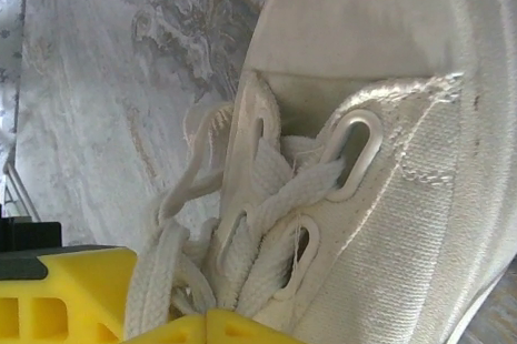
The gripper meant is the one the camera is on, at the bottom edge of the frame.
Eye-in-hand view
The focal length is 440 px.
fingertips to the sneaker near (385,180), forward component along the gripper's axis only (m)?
Close to 0.021 m.
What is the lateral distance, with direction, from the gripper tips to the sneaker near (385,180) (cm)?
Estimate: 4.2 cm right.
